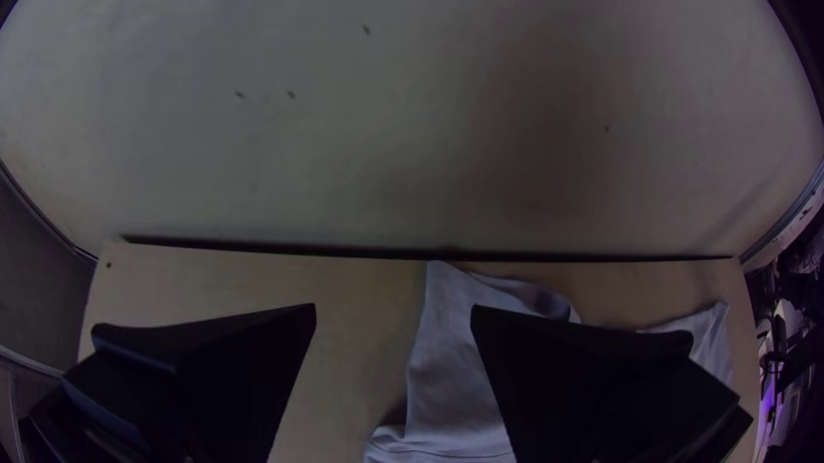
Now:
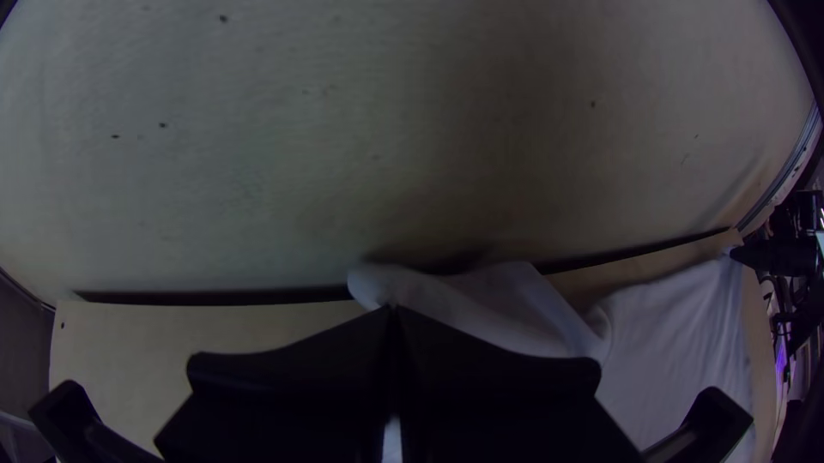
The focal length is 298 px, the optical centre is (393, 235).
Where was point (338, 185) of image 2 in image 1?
[416, 165]
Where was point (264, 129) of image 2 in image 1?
[374, 115]
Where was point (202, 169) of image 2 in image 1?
[312, 136]
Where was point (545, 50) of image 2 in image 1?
[576, 89]
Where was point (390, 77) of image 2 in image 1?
[471, 95]
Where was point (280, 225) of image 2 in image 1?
[360, 190]
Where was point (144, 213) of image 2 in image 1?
[239, 165]
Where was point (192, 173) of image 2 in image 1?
[301, 138]
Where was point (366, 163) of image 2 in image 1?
[440, 151]
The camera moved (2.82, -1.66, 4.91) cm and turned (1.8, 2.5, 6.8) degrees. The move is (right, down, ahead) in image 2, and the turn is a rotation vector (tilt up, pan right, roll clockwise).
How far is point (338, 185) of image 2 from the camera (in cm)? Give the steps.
In image 1: (416, 165)
Lens distortion: small
Without the rotation = (416, 165) rotated by (-1.8, -2.5, -6.8) degrees = (395, 173)
Shift in x = 395 - 338 = 57 px
Pixels from centre = 395 - 393 = 2 px
Depth = (focal length * move right - pixels from centre * move ahead) / shift = (298 * 2.82 - 2 * 4.91) / 57 = (840.36 - 9.82) / 57 = 830.54 / 57 = 14.6 cm
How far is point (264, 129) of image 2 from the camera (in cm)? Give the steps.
In image 1: (374, 115)
Lens distortion: too large to triangulate
Estimated depth: about 11.0 cm
